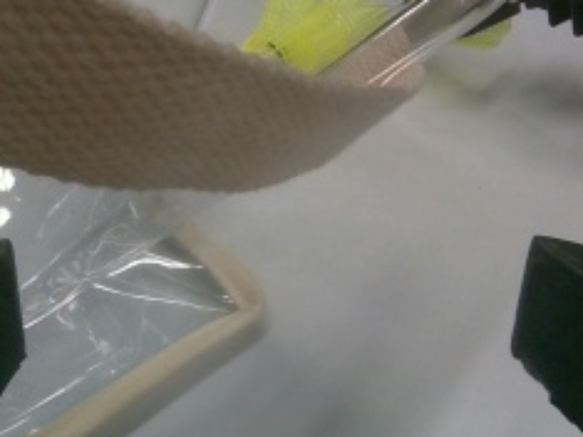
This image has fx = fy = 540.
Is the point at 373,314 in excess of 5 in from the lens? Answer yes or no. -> Yes.
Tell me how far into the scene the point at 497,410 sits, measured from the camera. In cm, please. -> Maybe 18.6 cm.
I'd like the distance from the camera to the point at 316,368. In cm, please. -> Close to 18.1 cm.
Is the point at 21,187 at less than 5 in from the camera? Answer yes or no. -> No.
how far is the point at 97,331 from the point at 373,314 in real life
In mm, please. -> About 100 mm, straight-line.
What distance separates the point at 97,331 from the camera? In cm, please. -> Close to 16.8 cm.
